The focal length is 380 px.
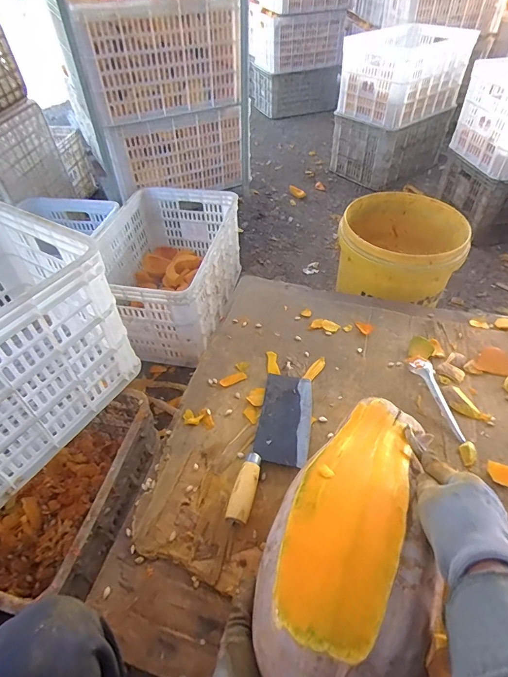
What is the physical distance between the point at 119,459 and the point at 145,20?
3.880 ft

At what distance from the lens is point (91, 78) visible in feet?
3.90

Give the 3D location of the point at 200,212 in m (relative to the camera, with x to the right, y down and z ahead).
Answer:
(-0.205, -0.485, 1.436)

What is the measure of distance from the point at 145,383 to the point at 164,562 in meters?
0.67

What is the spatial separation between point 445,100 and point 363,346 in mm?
1719

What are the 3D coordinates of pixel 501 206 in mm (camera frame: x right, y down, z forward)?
(918, -493, 1387)

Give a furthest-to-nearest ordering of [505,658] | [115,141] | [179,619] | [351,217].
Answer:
[115,141] > [351,217] > [179,619] > [505,658]

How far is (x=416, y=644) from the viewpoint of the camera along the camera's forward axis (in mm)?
336

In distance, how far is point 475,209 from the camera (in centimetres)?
144.8

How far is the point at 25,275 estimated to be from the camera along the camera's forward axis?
0.84 meters

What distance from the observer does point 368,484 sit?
1.345 ft

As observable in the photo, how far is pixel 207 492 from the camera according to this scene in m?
0.56

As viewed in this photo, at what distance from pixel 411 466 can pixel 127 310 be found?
830mm

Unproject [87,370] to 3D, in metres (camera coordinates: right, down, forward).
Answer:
(-0.286, 0.054, 0.653)

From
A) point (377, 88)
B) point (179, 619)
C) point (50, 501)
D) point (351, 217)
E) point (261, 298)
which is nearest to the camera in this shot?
point (179, 619)

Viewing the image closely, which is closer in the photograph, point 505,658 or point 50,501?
point 505,658

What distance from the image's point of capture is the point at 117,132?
1379mm

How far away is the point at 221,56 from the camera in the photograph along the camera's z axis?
3.809 feet

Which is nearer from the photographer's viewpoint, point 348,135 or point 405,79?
point 405,79

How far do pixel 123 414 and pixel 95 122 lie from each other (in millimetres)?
1142

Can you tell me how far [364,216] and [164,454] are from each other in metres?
0.84

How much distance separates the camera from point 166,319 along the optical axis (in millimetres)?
1018

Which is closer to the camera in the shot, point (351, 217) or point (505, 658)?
point (505, 658)
